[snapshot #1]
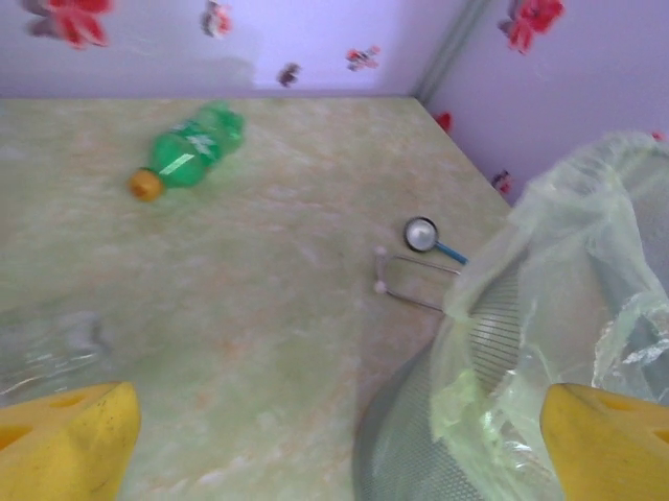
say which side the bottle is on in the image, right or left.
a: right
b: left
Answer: b
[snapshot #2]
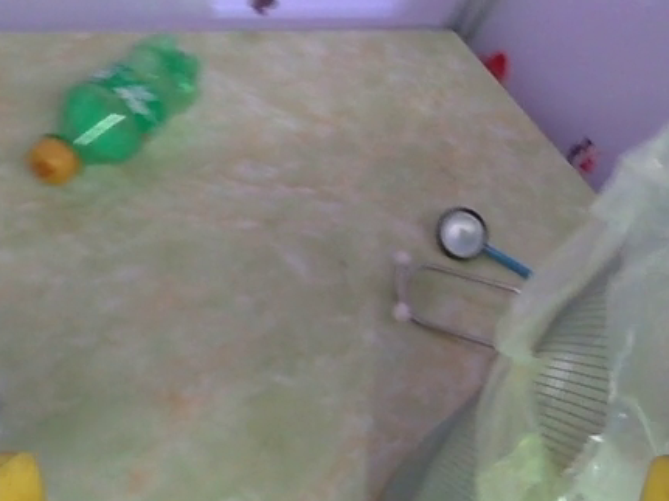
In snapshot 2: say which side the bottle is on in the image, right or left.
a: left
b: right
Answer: a
